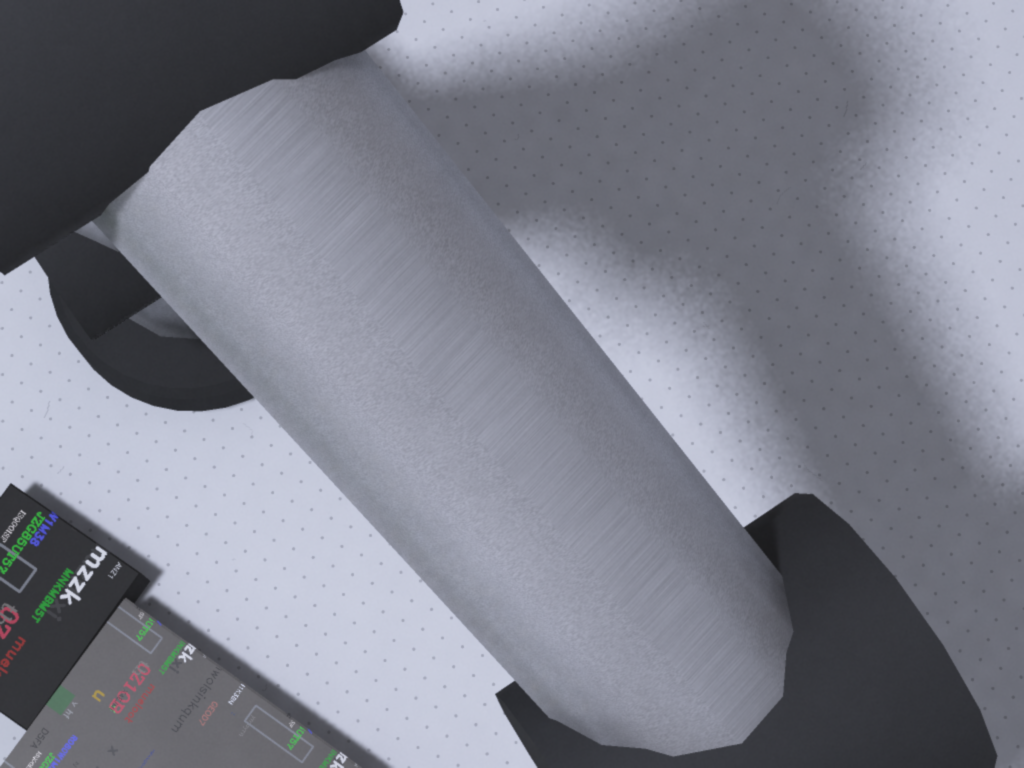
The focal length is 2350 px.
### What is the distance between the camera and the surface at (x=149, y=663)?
39.3 in

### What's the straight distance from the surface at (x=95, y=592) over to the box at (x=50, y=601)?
0.8 in

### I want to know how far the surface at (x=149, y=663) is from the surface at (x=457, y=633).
5.3 in

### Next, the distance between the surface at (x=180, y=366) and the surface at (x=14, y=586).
4.6 in

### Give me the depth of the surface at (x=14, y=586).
39.7 in

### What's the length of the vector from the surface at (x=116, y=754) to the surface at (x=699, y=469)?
11.1 in

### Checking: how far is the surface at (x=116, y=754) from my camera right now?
39.0 in

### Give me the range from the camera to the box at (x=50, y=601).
39.7 in

